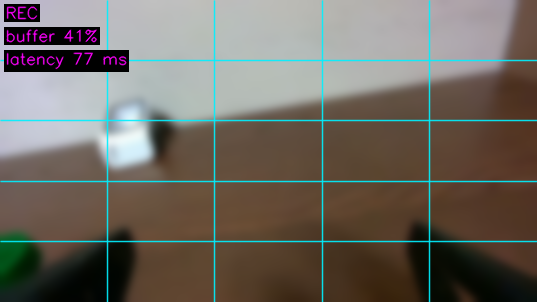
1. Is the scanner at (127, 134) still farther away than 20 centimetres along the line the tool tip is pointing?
yes
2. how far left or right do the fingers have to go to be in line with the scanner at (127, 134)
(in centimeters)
left 23.9 centimetres
